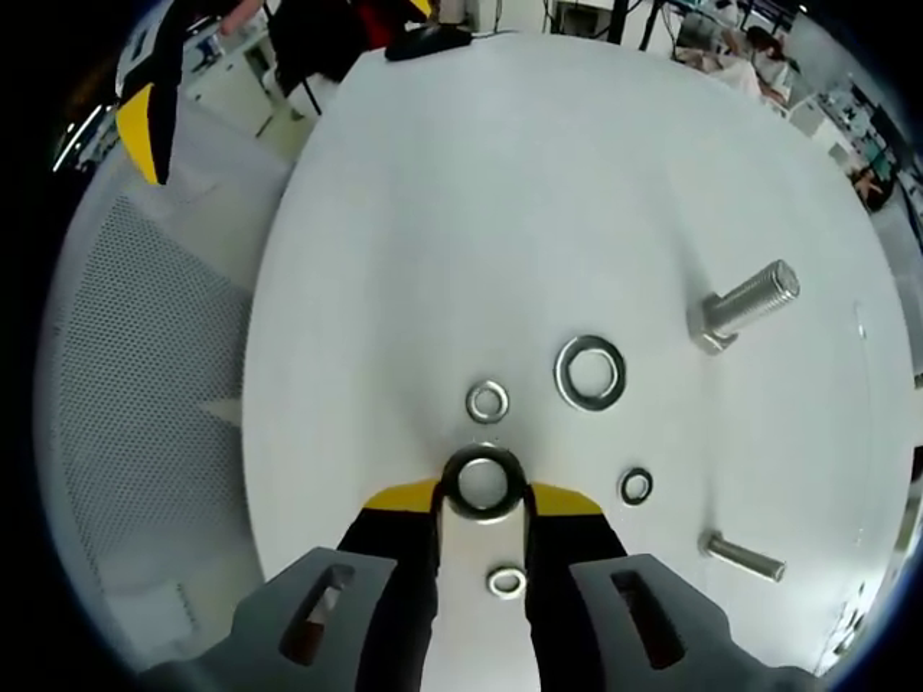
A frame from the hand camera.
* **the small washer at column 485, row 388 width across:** 2 centimetres
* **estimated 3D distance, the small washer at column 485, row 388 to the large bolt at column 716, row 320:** 12 centimetres
